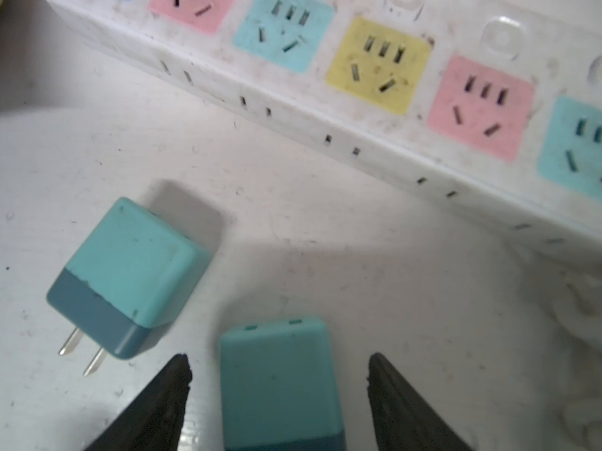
[INFO] real distance the tabletop at 329,241 to the power strip at 423,51: 3.3 inches
[INFO] range the spot at pixel 516,179 to the teal plug at 280,389: 4.3 inches
[INFO] the spot at pixel 468,391–the spot at pixel 493,385 distance: 0.4 inches
[INFO] the power strip at 423,51 z distance from camera: 4.2 inches
[INFO] estimated 3D distance, the spot at pixel 312,266 to the spot at pixel 180,18: 4.6 inches
[INFO] estimated depth of the tabletop at 329,241: 4.8 inches
[INFO] proximity winner the spot at pixel 493,385 vs the teal plug at 280,389: the teal plug at 280,389
